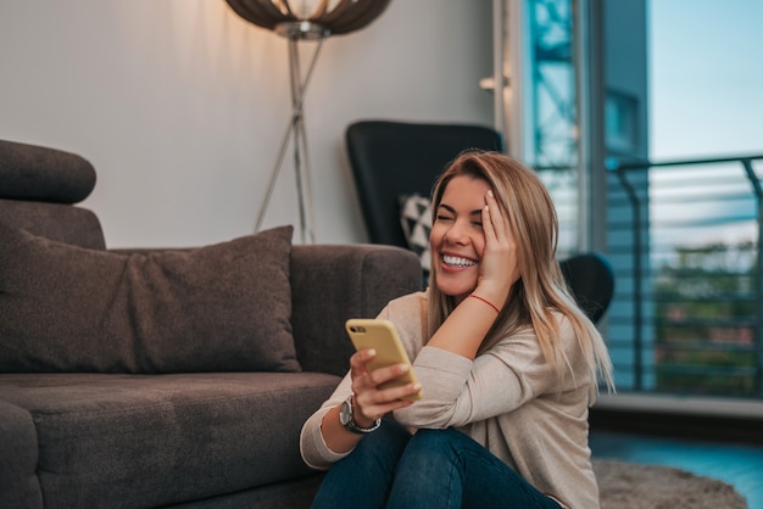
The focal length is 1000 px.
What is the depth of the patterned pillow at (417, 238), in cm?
323.6
